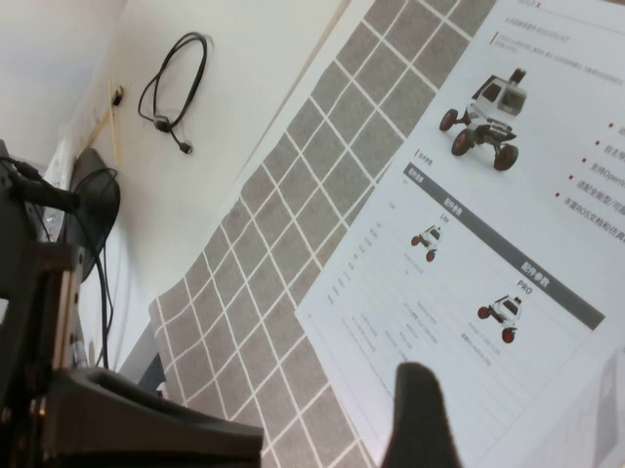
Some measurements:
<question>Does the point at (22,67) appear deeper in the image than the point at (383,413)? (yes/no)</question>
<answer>Yes.</answer>
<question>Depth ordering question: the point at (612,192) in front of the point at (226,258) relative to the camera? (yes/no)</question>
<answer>Yes.</answer>
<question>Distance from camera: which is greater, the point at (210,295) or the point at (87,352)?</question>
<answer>The point at (87,352).</answer>
